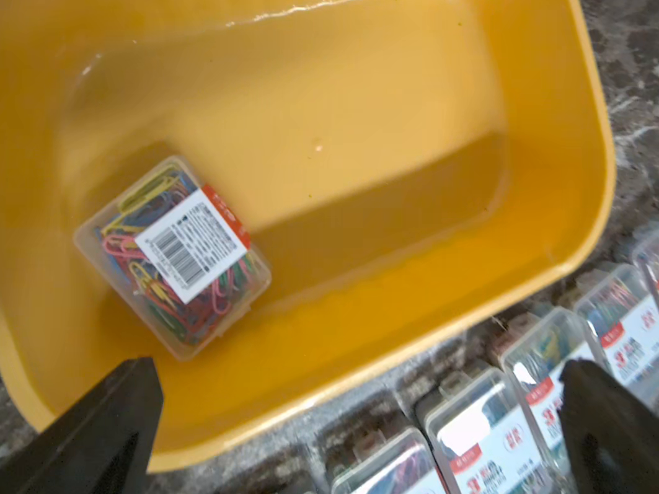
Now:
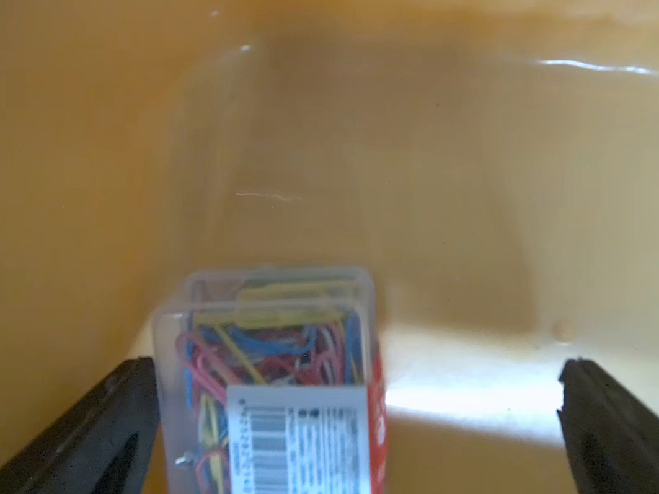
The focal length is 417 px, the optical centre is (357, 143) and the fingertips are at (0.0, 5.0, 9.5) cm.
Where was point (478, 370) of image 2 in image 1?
[283, 182]
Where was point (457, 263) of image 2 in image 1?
[249, 135]
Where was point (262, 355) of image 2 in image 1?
[146, 220]
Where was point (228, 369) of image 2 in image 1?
[133, 236]
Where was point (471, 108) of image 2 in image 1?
[227, 54]
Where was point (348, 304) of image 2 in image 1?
[176, 169]
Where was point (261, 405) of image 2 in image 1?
[157, 235]
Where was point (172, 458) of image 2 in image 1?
[129, 298]
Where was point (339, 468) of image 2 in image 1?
[213, 233]
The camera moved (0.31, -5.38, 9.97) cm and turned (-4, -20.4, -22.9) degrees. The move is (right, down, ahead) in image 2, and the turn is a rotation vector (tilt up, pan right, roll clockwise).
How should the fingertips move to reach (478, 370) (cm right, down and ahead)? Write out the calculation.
Match in image 1: (283, 182)
Lens distortion: small
With the camera's turn undone = (283, 182) rotated by (4, 20.4, 22.9) degrees = (426, 151)
Parallax in y = 151 - 370 = -219 px
Pixels from centre = 151 - 143 = 8 px
Depth = (focal length * move down - pixels from centre * move ahead) / parallax = (417 * (-5.38) - 8 * 9.97) / (-219) = (-2243.46 - 79.76) / (-219) = -2323.22 / (-219) = 10.6 cm
Right of the camera: about 3.1 cm
Down from the camera: about 5.4 cm
Offset = (right, down, depth) - fingertips = (3.1, 5.4, 10.6) - (0.0, 5.0, 9.5) = (3.1, 0.4, 1.1) cm
Would closing now pinch that exact spot? maybe
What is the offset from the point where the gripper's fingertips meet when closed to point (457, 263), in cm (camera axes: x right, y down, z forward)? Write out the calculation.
Match in image 1: (249, 135)
Lens distortion: small
With the camera's turn undone = (249, 135) rotated by (4, 20.4, 22.9) degrees = (413, 95)
Parallax in y = 95 - 263 = -168 px
Pixels from centre = 95 - 143 = -48 px
Depth = (focal length * move down - pixels from centre * move ahead) / parallax = (417 * (-5.38) - (-48) * 9.97) / (-168) = (-2243.46 - (-478.56)) / (-168) = -1764.9 / (-168) = 10.5 cm
Right of the camera: about 2.5 cm
Down from the camera: about 2.8 cm
Offset = (right, down, depth) - fingertips = (2.5, 2.8, 10.5) - (0.0, 5.0, 9.5) = (2.5, -2.2, 1.0) cm
Would closing now pinch that exact spot? no
